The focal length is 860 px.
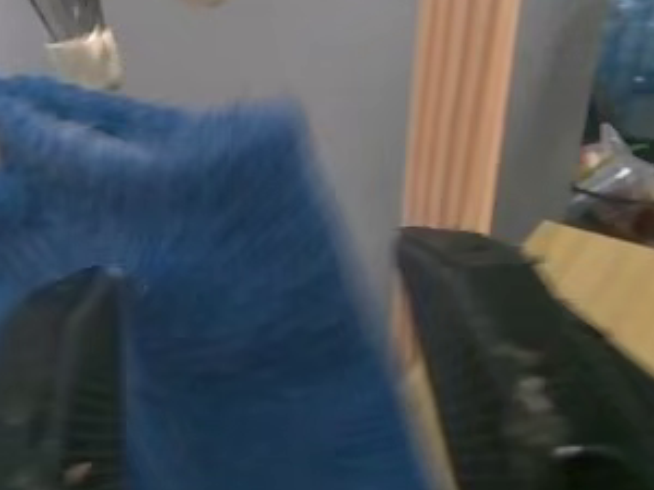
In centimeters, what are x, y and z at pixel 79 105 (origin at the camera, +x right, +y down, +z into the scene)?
(-3.6, -2.1, 12.1)

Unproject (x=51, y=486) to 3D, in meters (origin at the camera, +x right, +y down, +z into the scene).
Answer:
(-0.022, 0.019, 0.066)

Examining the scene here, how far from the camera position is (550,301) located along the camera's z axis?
88 millimetres

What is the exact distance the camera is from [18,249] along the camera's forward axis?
117 mm

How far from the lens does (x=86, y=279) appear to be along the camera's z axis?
0.093 meters

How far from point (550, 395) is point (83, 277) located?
50 millimetres

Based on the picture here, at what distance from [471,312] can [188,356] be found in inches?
1.93

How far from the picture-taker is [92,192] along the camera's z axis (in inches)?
4.48

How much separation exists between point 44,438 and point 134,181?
0.166ft

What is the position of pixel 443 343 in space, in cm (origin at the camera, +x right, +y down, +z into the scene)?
(1.2, 1.0, 9.2)

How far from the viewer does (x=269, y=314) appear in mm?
120

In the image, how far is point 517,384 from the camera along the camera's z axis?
3.02 inches

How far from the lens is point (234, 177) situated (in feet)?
0.375

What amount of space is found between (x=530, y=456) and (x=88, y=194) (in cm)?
6.8

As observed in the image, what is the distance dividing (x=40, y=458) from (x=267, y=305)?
0.179 feet

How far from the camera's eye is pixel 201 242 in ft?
0.378

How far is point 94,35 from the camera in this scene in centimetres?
16.3
